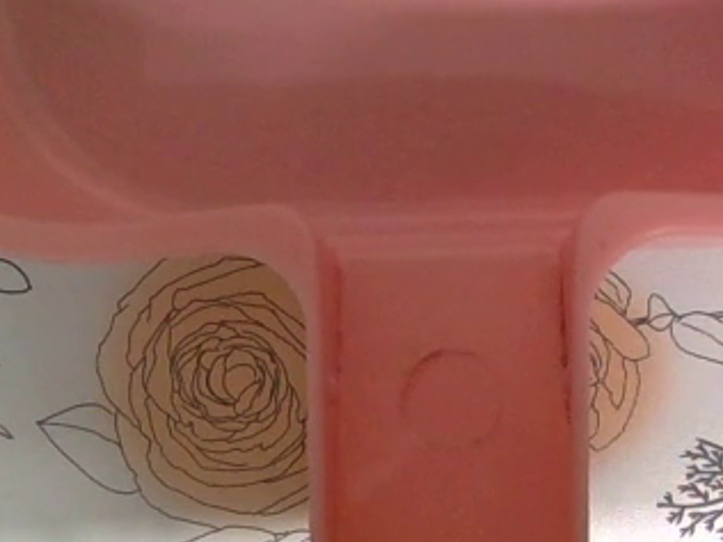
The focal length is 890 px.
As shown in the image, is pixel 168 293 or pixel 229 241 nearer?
pixel 229 241

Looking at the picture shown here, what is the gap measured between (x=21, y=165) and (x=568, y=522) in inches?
3.17

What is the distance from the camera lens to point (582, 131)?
11.8cm

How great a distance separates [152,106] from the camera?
0.123m

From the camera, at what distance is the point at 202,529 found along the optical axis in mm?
125

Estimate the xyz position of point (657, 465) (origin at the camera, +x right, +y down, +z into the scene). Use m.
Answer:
(0.041, 0.027, 0.120)

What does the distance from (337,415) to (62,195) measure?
0.055 metres

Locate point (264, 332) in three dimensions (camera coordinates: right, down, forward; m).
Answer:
(-0.013, 0.009, 0.123)

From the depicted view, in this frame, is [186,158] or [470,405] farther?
[186,158]

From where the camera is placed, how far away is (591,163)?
11.8 cm

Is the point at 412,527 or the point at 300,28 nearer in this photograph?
the point at 412,527

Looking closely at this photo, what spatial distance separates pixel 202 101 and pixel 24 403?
0.157ft

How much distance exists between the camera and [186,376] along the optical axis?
124 millimetres

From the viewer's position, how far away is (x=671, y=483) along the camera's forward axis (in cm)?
12.0

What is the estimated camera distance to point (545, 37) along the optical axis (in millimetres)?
118

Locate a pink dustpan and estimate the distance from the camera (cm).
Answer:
(435, 3), 11.9 cm

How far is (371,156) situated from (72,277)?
0.044 meters

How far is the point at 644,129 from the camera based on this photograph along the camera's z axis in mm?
117
